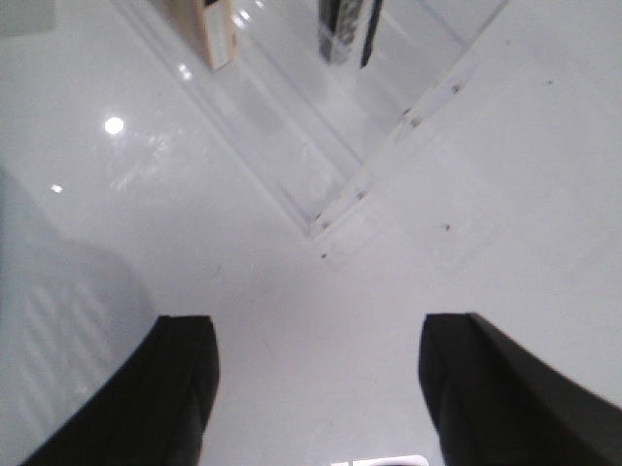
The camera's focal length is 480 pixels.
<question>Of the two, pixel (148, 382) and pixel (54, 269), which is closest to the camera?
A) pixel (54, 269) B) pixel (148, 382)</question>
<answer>B) pixel (148, 382)</answer>
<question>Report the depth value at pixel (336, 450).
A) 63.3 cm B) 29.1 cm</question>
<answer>B) 29.1 cm</answer>
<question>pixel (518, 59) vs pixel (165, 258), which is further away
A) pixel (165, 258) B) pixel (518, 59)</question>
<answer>B) pixel (518, 59)</answer>
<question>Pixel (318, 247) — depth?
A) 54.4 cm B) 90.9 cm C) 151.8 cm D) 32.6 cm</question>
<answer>D) 32.6 cm</answer>
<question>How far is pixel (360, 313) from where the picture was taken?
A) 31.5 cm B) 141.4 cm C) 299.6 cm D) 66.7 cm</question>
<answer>A) 31.5 cm</answer>
